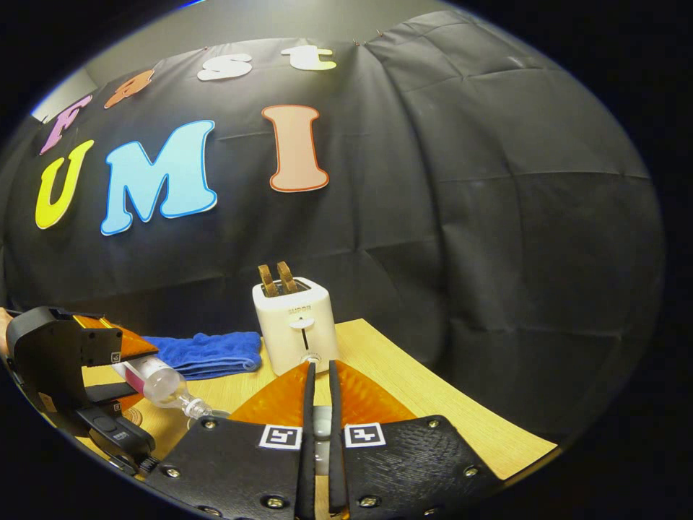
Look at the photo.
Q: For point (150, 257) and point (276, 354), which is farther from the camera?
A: point (150, 257)
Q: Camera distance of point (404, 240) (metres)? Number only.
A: 0.575
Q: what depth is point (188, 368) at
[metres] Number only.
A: 0.306
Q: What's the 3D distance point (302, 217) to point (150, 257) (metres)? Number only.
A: 0.400
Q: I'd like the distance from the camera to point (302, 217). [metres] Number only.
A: 0.562
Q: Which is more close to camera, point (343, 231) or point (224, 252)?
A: point (224, 252)
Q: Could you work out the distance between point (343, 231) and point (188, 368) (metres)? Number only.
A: 0.518
